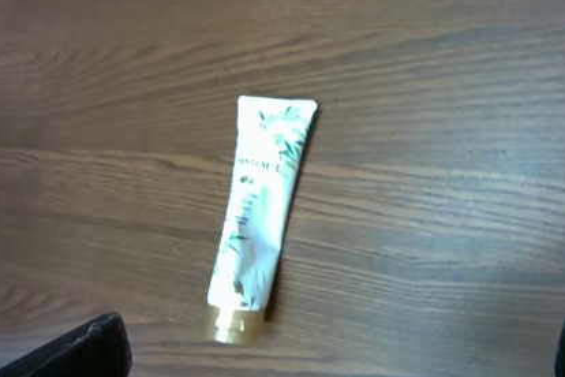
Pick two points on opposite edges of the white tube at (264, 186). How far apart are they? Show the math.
True size: about 20.8 cm
Opposite edges: (239, 343), (278, 100)
Size in pixels = sqrt((278 - 239)^2 + (343 - 100)^2) = 246 px
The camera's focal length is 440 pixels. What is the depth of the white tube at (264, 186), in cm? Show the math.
Distance from the camera = focal length * true size / size in pixels = 440 * 20.8 / 246 = 37.2 cm
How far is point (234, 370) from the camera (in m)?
0.401
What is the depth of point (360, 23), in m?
0.404
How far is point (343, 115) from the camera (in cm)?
39.7
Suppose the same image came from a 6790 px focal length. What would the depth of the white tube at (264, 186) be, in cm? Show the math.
Distance from the camera = focal length * true size / size in pixels = 6790 * 20.8 / 246 = 574.1 cm
